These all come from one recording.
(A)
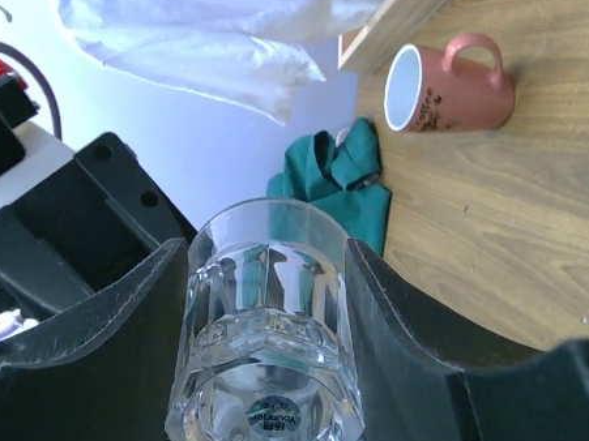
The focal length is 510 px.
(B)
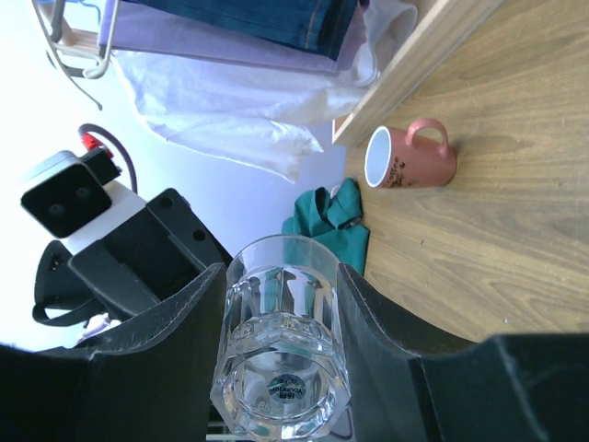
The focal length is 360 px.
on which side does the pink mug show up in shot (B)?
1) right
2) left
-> 1
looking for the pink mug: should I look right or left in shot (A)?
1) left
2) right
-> 2
